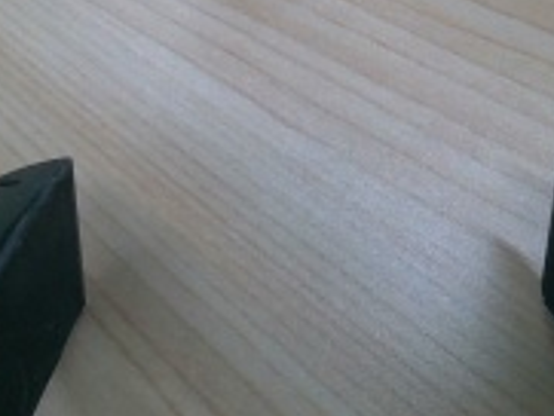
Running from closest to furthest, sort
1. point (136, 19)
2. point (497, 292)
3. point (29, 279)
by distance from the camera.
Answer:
point (29, 279) < point (497, 292) < point (136, 19)

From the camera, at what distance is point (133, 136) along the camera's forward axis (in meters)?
0.117

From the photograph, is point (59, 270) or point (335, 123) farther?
point (335, 123)

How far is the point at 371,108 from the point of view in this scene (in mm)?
121

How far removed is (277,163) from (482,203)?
3.5 centimetres

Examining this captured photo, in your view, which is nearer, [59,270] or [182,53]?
[59,270]

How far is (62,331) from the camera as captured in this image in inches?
3.25

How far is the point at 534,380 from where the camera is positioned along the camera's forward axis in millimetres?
101

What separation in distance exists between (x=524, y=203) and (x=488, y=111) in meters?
0.019

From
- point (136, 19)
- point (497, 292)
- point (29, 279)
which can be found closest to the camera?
point (29, 279)

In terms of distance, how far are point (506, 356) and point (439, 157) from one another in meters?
0.035

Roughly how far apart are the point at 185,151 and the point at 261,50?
0.085 ft

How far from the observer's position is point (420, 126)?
0.392ft

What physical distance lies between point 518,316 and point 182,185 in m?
0.058

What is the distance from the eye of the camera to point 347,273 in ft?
0.352

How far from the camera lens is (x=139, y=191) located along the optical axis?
112 millimetres

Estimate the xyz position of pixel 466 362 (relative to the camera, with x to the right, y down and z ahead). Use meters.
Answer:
(0.028, 0.023, 0.102)

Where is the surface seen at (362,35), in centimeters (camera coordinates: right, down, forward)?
(1.7, -3.4, 12.8)

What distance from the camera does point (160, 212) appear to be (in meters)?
0.111

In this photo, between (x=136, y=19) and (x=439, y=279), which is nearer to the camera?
(x=439, y=279)

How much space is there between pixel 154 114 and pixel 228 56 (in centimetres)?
1.8

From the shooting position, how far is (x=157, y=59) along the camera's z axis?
0.406ft

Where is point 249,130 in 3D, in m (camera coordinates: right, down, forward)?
(-0.005, -0.014, 0.118)
